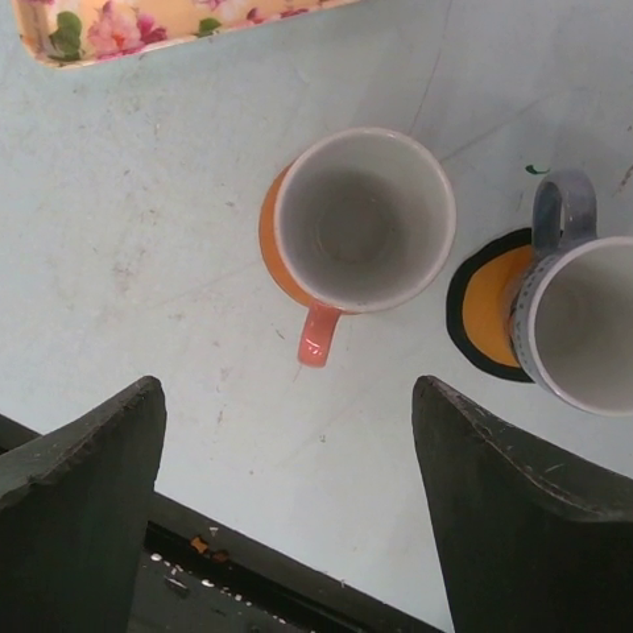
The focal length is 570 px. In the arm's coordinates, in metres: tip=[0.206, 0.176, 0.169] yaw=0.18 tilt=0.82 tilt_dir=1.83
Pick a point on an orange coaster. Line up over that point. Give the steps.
Orange coaster: at (499, 263)
Spot straight below the gripper: (308, 346)
Gap right in the picture ≈ 0.097 m
Gap up in the picture ≈ 0.035 m
Picture right, in the arm's axes = (cos(yaw), sin(yaw)) = (cos(0.18), sin(0.18)) = (0.984, 0.179)
Picture up, in the arm's axes = (-sin(yaw), cos(yaw)) = (-0.179, 0.984)
Move = gap right × picture right + gap up × picture up = 0.097 × (0.984, 0.179) + 0.035 × (-0.179, 0.984) = (0.089, 0.052) m
Goal = tip + move = (0.206, 0.176) + (0.089, 0.052) = (0.295, 0.228) m
Length of the move = √(0.089² + 0.052²) = 0.103 m
Lined up to begin with (within 0.02 m)? 0.103 ≥ 0.02, so no
